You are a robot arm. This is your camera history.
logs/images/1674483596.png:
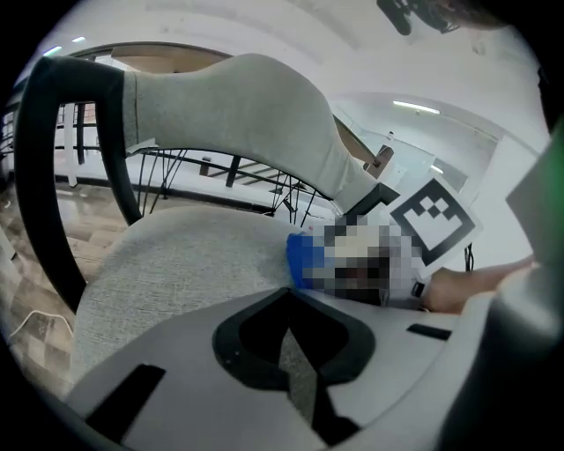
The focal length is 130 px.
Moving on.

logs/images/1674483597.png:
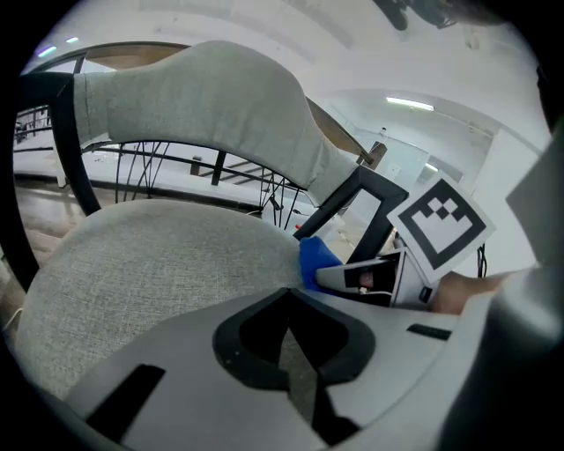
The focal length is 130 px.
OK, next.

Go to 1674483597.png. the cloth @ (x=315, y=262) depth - 0.184 m.
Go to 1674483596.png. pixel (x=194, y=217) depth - 0.198 m.
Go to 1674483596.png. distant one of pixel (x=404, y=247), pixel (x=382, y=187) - Pixel (x=382, y=187).
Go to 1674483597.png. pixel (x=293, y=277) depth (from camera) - 0.182 m.
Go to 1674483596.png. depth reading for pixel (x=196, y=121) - 0.179 m.
